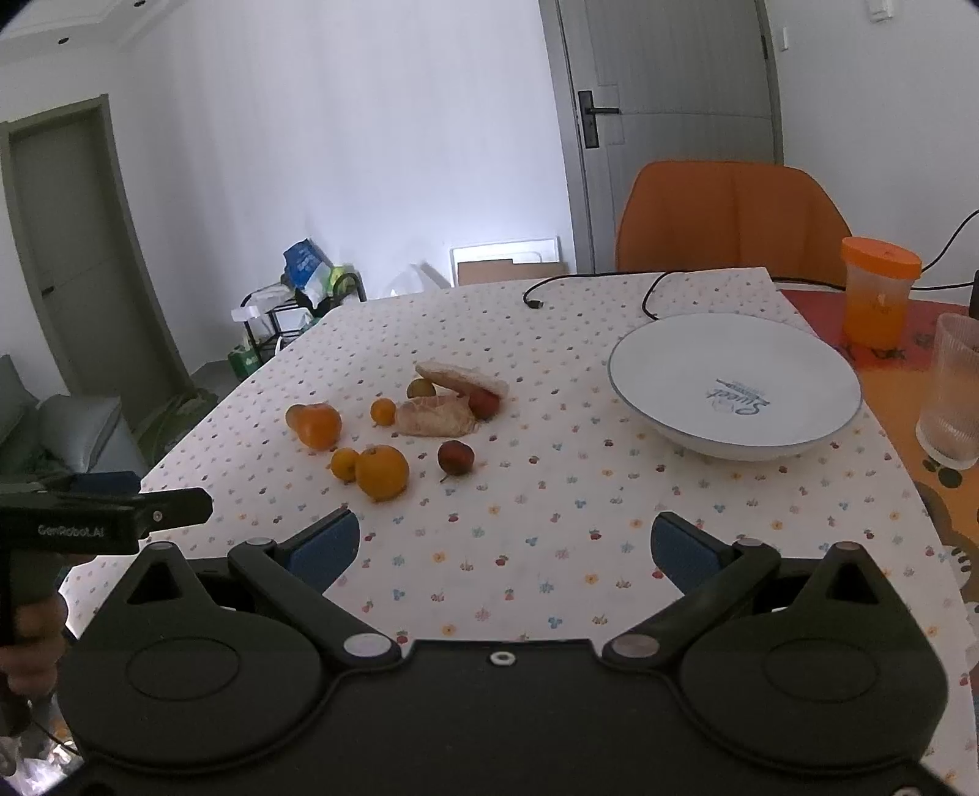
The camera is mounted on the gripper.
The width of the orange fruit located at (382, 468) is 4 cm.
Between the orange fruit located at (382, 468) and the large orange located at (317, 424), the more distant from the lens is the large orange.
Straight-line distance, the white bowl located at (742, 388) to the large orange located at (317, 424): 36 cm.
